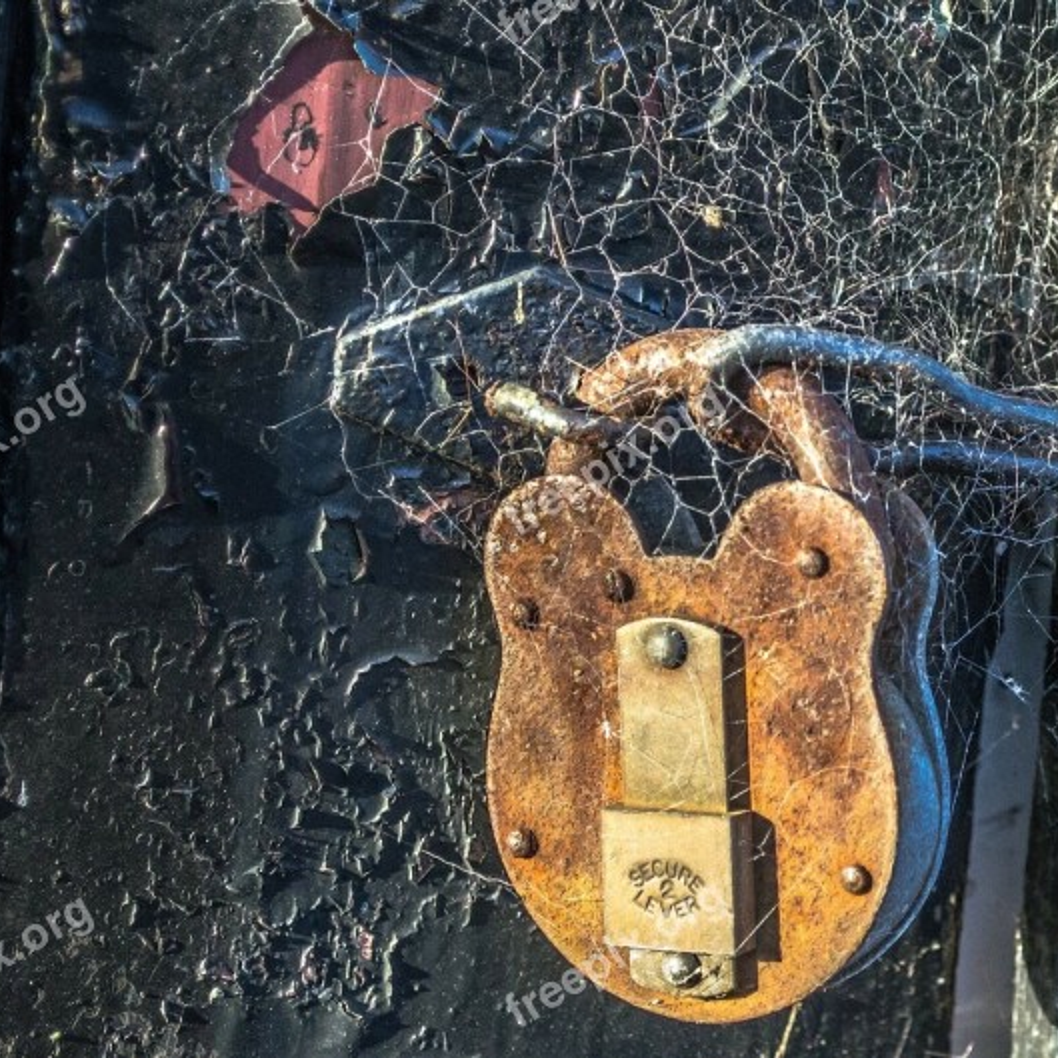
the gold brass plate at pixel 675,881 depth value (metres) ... 0.331
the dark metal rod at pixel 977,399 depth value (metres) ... 0.342
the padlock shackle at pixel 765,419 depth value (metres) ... 0.331
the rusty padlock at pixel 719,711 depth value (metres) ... 0.330
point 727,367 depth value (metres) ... 0.330
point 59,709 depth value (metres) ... 0.374
